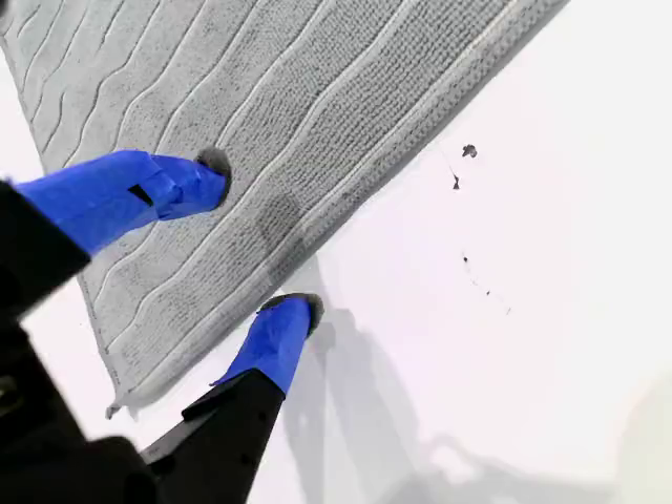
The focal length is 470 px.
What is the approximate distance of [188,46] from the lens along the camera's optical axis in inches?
6.74

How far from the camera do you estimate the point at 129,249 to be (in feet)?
0.63

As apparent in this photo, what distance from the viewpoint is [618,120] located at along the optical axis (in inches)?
4.00

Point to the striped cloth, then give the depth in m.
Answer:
(264,85), 0.150 m

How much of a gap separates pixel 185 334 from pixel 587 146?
143 millimetres

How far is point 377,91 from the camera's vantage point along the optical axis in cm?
13.0

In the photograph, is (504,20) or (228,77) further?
(228,77)

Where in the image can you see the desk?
(525,264)

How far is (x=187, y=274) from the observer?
17.3 centimetres

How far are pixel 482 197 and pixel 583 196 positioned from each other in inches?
0.87

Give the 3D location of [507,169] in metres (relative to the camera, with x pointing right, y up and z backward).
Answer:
(0.040, 0.020, -0.114)

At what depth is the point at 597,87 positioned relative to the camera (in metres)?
0.10

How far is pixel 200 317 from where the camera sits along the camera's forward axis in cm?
17.1

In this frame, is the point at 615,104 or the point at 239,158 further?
the point at 239,158

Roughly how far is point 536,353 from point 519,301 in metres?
0.01

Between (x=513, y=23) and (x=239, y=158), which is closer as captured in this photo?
(x=513, y=23)

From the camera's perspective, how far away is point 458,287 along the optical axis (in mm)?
122

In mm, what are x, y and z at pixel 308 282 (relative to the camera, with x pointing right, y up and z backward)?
(-10, -10, -147)
